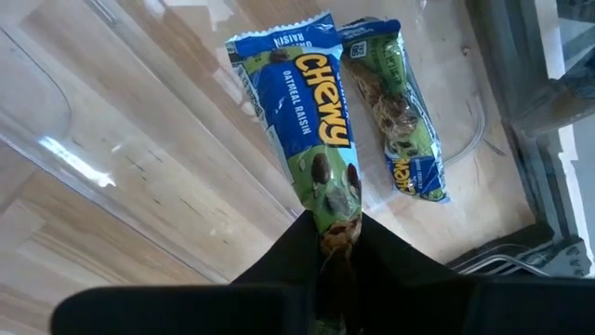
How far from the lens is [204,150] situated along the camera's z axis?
0.598 feet

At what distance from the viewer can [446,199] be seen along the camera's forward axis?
194 mm

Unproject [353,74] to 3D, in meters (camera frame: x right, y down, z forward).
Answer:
(0.025, -0.047, 0.151)

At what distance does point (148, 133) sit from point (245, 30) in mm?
81

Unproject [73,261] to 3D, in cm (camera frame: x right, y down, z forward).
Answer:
(-16.6, 6.7, 21.4)

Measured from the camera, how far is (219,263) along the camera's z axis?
23.7cm

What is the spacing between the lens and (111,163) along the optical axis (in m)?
0.178

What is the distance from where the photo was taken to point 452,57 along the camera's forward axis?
0.173 m

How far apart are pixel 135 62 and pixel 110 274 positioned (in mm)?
167

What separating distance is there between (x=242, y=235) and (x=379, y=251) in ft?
0.559

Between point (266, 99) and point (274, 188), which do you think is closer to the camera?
point (266, 99)

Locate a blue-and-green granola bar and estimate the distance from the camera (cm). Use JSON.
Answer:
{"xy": [311, 121], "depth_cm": 8.6}

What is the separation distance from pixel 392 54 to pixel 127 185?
17.1 centimetres

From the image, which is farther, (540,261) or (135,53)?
(540,261)

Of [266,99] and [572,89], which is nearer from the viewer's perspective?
[266,99]

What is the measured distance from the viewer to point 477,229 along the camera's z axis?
0.858 feet

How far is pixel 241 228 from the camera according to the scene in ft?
0.725

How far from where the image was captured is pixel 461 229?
259 millimetres
